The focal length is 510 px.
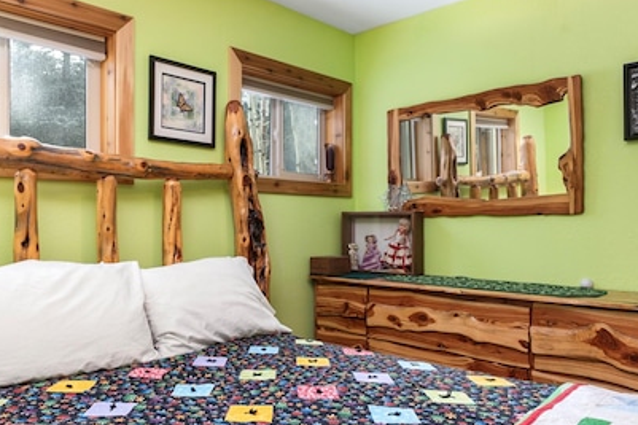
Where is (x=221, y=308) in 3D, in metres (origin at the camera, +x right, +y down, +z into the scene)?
(-0.40, 0.39, 2.01)

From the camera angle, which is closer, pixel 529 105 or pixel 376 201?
pixel 529 105

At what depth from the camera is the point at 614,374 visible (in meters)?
2.16

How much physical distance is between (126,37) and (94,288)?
120 centimetres

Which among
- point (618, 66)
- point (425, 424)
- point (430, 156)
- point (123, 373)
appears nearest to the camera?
point (425, 424)

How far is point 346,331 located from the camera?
2926mm

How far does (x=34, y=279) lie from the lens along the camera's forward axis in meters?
1.57

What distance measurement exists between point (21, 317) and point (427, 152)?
2458 millimetres

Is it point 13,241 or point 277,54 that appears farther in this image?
point 277,54

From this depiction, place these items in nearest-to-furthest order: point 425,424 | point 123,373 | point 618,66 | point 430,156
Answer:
point 425,424 → point 123,373 → point 618,66 → point 430,156

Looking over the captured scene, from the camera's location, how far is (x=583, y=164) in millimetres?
2720

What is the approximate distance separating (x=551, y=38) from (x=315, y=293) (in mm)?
1856

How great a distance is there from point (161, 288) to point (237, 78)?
1329 mm

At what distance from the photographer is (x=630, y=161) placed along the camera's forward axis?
2.60 meters

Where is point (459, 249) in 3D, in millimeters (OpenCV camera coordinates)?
(793, 215, 3104)

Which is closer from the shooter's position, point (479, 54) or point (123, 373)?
point (123, 373)

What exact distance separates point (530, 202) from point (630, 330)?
0.89 meters

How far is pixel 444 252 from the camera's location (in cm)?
315

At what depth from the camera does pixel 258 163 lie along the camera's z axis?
3.10 metres

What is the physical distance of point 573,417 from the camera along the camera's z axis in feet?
4.13

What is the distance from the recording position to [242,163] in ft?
8.68

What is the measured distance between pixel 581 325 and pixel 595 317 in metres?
0.06

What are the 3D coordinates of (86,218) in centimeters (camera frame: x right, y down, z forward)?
(-100, 3, 207)
